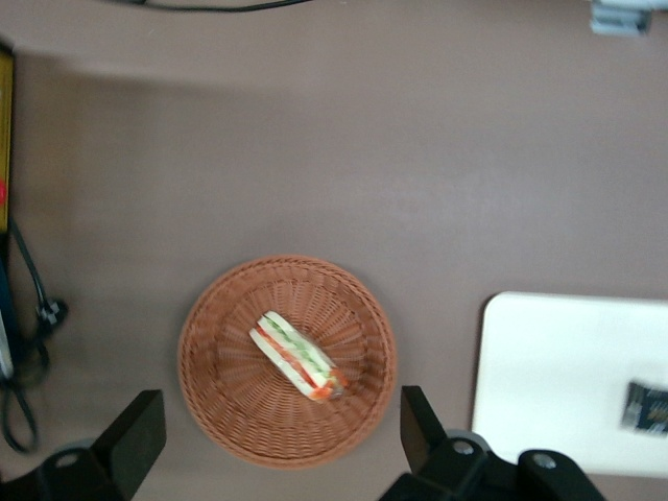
Width across the round reddish-brown basket, please. Report lengths in millimetres. Format: JSON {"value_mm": 290}
Can you tell how far the cream tray is from the camera? Report lengths in millimetres. Format: JSON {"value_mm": 609}
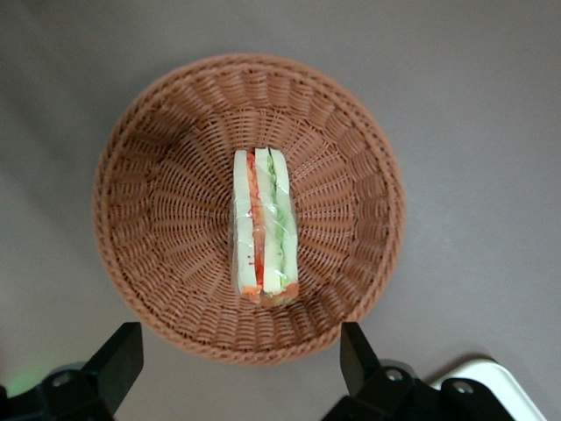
Width across the basket, please. Report lengths in millimetres. Format: JSON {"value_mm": 287}
Can you tell how far the basket is from the camera? Report lengths in millimetres. Format: JSON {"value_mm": 353}
